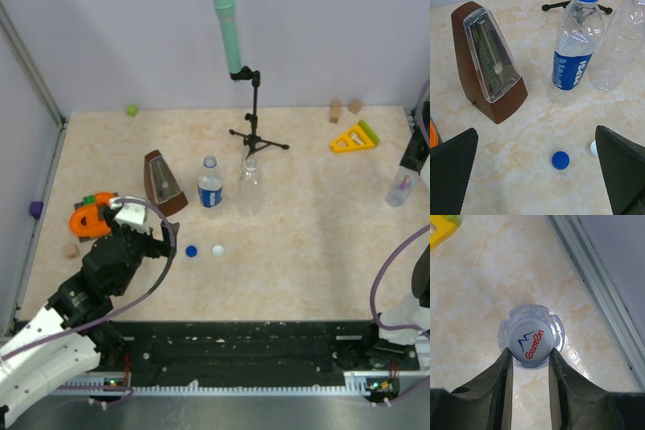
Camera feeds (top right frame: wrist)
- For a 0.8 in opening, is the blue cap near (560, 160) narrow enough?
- no
